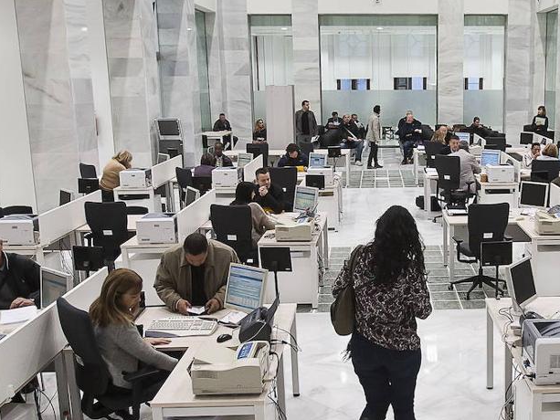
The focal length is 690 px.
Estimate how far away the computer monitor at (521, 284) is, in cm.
491.4
